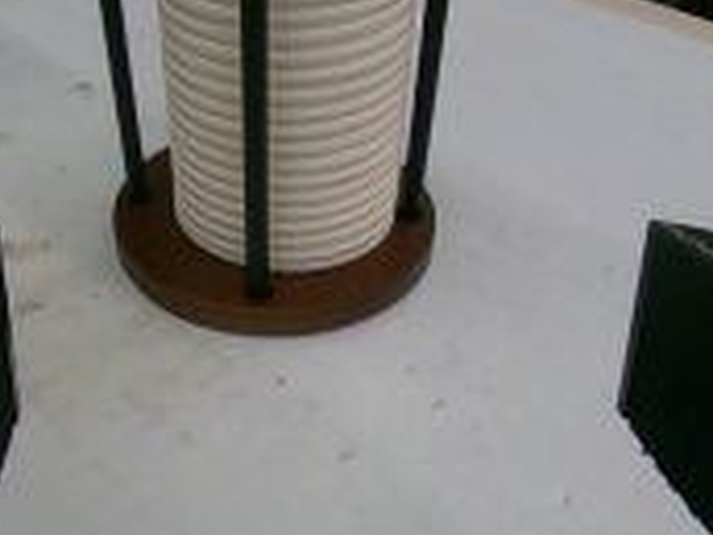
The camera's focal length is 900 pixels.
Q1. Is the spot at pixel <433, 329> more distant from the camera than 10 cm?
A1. Yep

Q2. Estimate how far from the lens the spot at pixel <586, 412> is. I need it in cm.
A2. About 25.4 cm

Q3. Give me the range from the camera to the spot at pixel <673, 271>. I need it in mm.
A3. About 106 mm

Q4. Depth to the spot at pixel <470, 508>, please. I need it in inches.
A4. About 8.8 in

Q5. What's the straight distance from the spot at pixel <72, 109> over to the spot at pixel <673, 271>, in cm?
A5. About 30.8 cm

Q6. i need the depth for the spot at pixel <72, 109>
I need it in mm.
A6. About 366 mm

